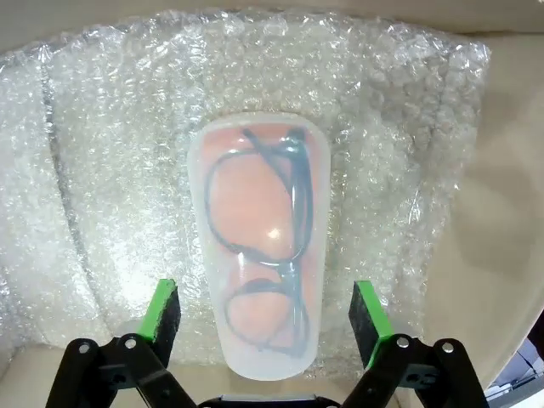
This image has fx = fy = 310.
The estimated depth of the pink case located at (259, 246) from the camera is 16 centimetres.
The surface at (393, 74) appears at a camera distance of 12 centimetres.
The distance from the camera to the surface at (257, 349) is 19 centimetres.
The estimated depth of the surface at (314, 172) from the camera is 14 centimetres.
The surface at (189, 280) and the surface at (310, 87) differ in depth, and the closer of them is the surface at (310, 87).
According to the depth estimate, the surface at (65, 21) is 9 centimetres from the camera.
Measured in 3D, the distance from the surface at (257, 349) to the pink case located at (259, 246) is 8 centimetres.
